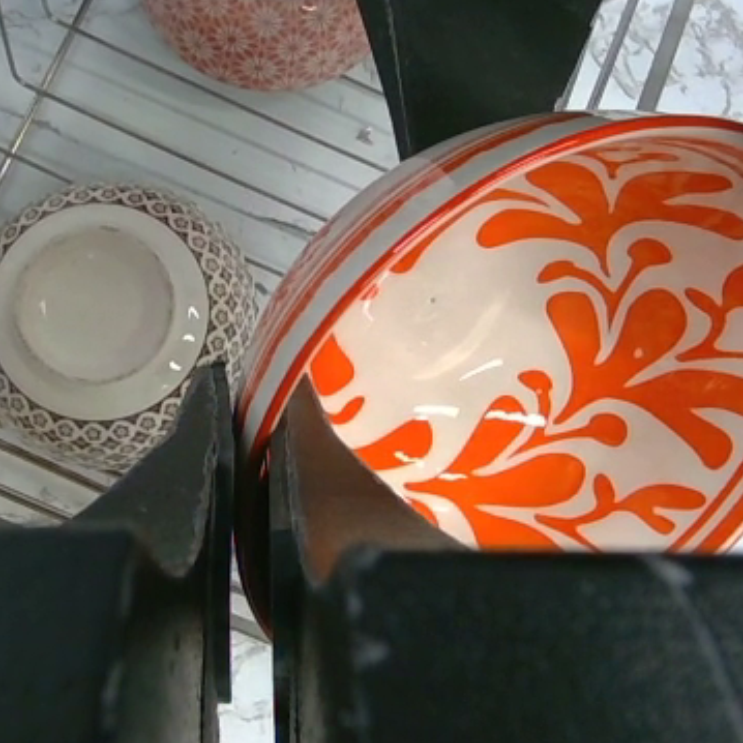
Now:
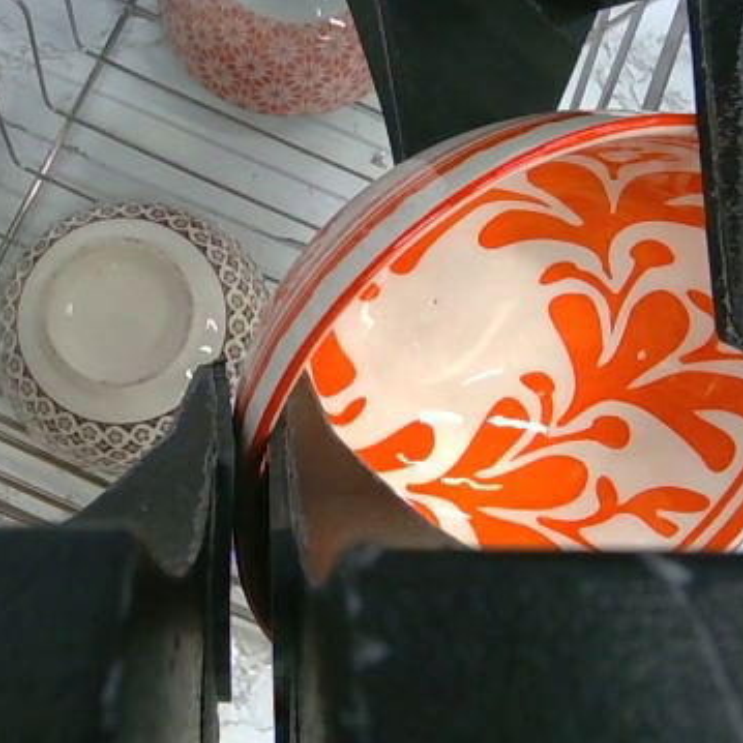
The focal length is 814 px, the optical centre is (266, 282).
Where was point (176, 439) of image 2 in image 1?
on the gripper
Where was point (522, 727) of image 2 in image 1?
on the gripper
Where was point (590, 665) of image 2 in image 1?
on the gripper
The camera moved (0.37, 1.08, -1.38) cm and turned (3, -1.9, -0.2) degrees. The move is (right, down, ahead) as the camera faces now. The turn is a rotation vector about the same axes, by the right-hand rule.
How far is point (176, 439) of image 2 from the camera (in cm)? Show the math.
Same point in image 1: it moves with the camera, so can't triangulate
Depth by eye ≈ 10.6 cm
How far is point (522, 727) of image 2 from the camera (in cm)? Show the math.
Same point in image 1: it moves with the camera, so can't triangulate
Depth by eye ≈ 3.0 cm
